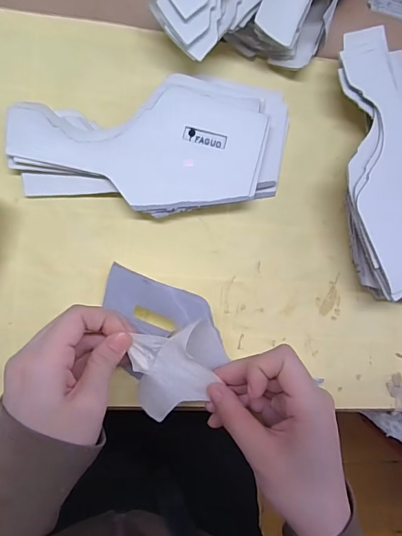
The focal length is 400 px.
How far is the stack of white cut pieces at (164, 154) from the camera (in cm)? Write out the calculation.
Opposite edges: (9, 166), (288, 115)
Physical size ≈ 23.0 cm
Apparent size = √((288 − 9)² + (166 − 115)²) = 284 px
Depth = focal length × physical size / apparent size = 400 × 23.0 / 284 = 32.4 cm
